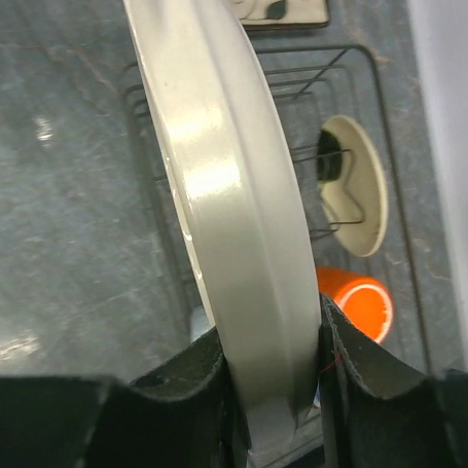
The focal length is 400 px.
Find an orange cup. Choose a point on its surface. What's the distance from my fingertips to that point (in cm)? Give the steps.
Where the fingertips would meet: pixel (286, 304), depth ≈ 14.9 cm
Orange cup: pixel (360, 295), depth ≈ 41.6 cm
Forward = object depth - fingertip depth = 41.6 - 14.9 = 26.7 cm
Right of the fingertips ≈ 7.3 cm
Down from the fingertips ≈ 2.9 cm
Distance = √(forward² + right² + down²) = √(26.7² + 7.3² + 2.9²) = 27.8 cm
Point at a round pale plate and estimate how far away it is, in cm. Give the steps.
Pixel: (362, 174)
Edges: (354, 120), (354, 254)
Size in the image = 254 - 120 = 134 px
True size ≈ 14.7 cm
Distance = focal length × true size / size in the image = 400 × 14.7 / 134 = 43.9 cm
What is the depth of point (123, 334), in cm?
41.3
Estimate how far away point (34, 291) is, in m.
0.373
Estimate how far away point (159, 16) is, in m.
0.083
